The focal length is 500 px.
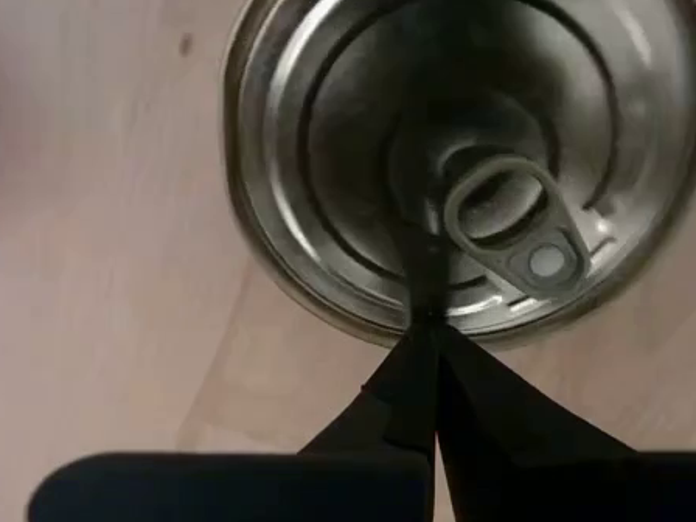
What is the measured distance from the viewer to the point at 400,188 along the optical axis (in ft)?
0.452

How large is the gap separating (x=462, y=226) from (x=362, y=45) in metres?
0.054

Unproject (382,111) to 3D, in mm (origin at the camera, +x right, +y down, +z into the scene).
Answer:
(10, -40, 134)

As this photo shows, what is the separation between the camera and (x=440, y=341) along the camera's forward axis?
0.316ft

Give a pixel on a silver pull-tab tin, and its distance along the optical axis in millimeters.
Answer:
[471,139], 132 millimeters

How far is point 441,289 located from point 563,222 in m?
0.038

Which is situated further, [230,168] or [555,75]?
[230,168]

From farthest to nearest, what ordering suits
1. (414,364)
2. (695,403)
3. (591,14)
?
(695,403) > (591,14) > (414,364)

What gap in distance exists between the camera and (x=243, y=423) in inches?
6.37

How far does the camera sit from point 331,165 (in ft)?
0.458

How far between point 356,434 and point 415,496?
0.088 feet

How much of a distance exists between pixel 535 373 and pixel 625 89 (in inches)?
3.25

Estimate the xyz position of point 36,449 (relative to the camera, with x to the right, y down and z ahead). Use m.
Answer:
(-0.104, 0.063, 0.173)

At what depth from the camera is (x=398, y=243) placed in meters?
0.141

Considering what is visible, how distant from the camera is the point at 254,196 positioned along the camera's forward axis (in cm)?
14.6

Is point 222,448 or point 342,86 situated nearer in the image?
point 342,86

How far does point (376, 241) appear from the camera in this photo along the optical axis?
0.142 metres

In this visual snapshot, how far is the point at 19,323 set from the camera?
6.51 inches
